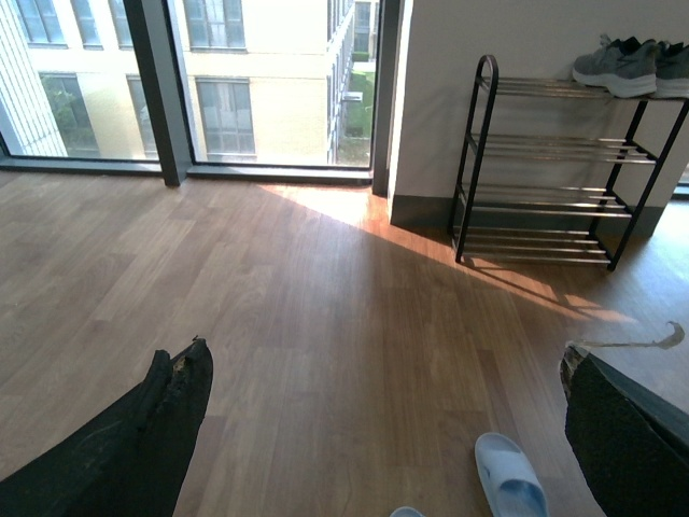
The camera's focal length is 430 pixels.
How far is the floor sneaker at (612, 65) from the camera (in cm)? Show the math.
Actual size ≈ 18.9 cm
Opposite edges: (574, 62), (655, 70)
Apparent size = √((655 - 574)² + (70 - 62)²) = 81 px
Depth = focal length · actual size / apparent size = 430 · 18.9 / 81 = 100.3 cm
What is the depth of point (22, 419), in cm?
75.1
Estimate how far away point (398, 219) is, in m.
1.36
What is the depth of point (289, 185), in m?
1.63
